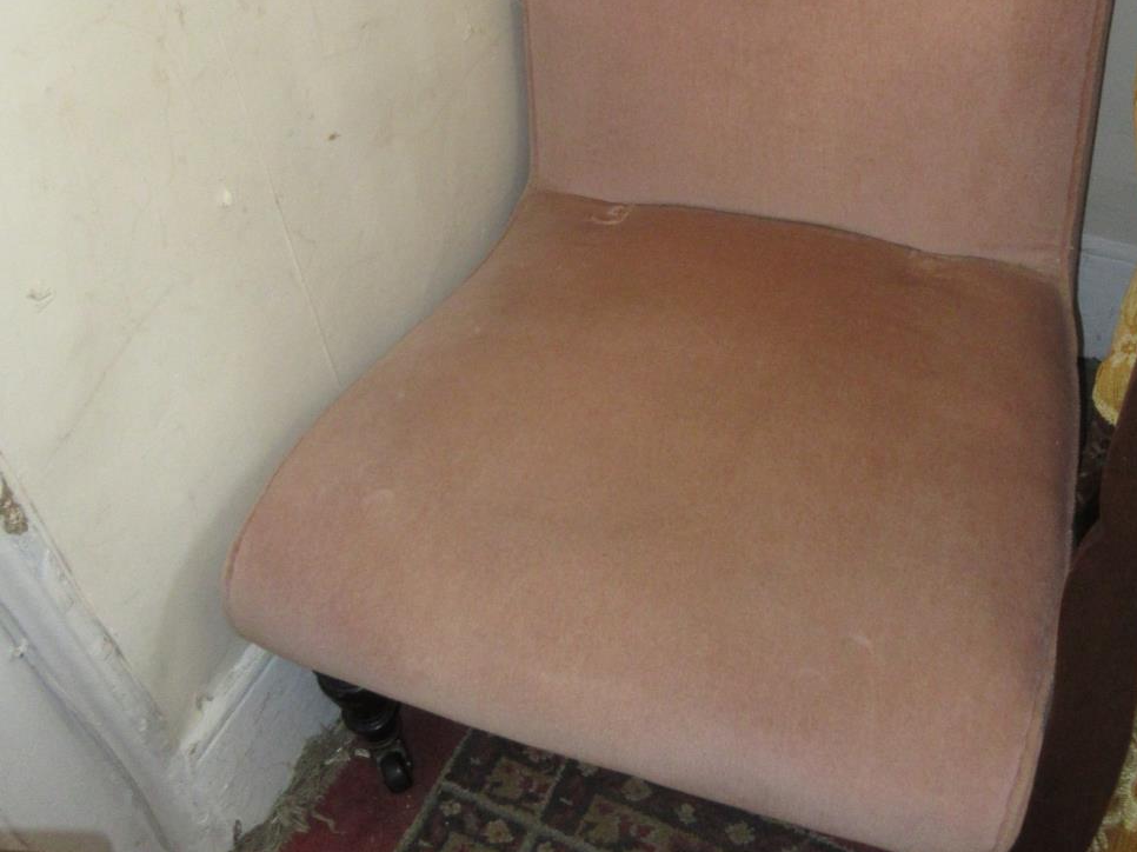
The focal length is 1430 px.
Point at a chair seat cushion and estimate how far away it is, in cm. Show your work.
Position in the image: (702, 517)
Opposite edges: (278, 474), (1062, 559)
Size in the image = √((1062 − 278)² + (559 − 474)²) = 789 px
Actual size ≈ 50.9 cm
Distance = focal length × actual size ÷ size in the image = 1430 × 50.9 ÷ 789 = 92.3 cm
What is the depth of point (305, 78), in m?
1.027
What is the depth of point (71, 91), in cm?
84.9
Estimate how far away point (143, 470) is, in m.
0.974
